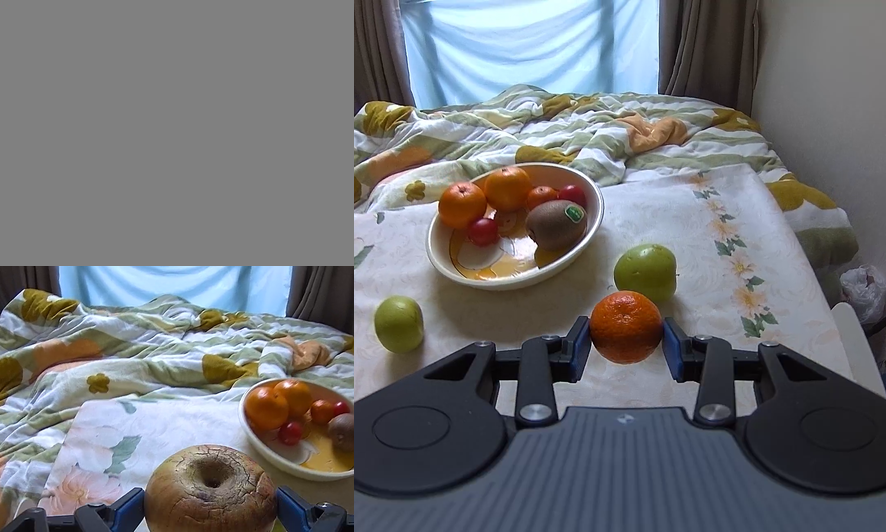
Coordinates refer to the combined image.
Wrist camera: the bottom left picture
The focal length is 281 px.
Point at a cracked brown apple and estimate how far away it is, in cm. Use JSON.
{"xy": [211, 506], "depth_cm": 11.2}
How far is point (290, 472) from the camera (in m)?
0.303
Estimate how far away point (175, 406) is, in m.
0.402
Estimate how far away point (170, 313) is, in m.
1.107
